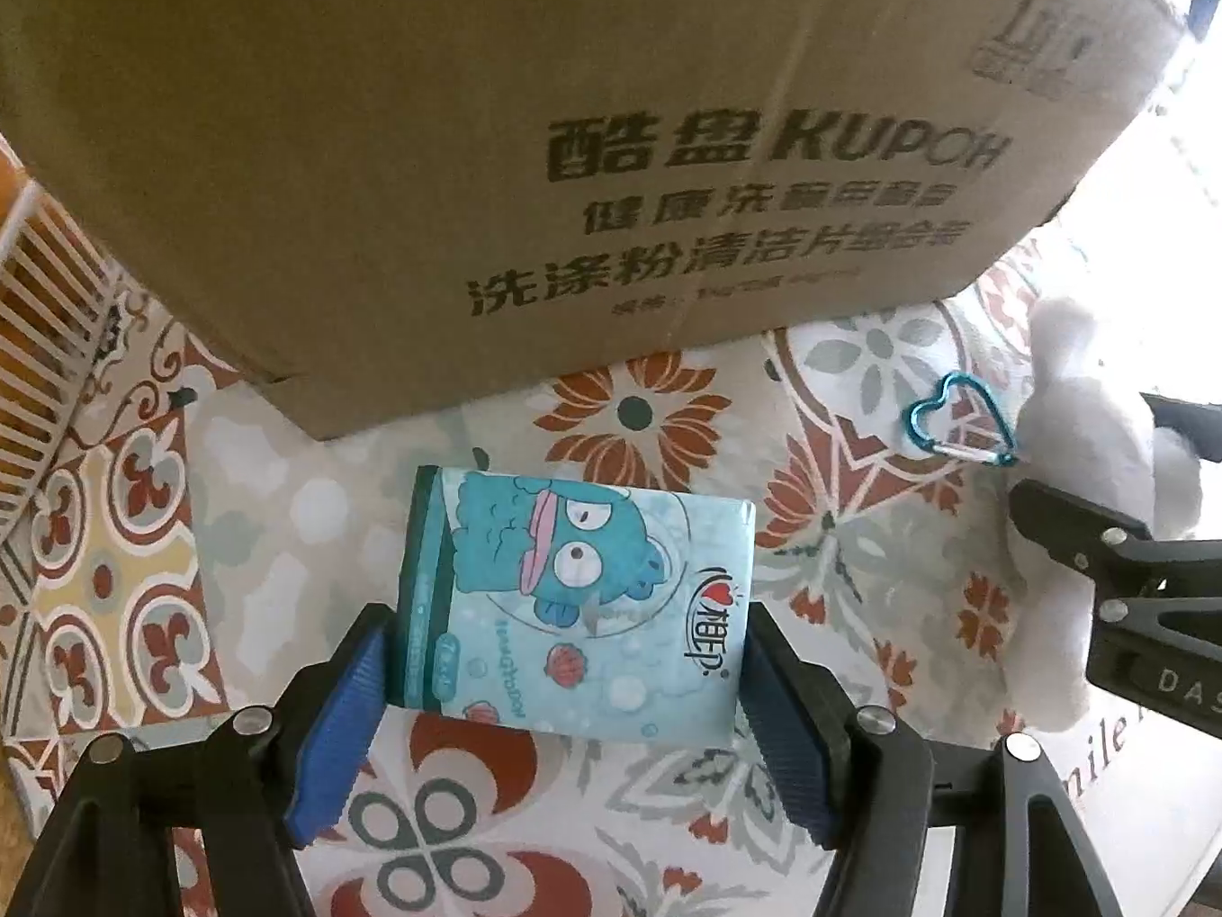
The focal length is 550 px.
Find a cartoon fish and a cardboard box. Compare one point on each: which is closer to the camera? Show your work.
Cartoon fish: pixel (570, 545), depth: about 10.5 cm
Cardboard box: pixel (431, 135), depth: about 6.0 cm
Depths: 6.0 < 10.5
Closer to the camera: cardboard box
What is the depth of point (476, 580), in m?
0.104
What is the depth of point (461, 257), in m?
0.088
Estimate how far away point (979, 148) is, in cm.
7.8
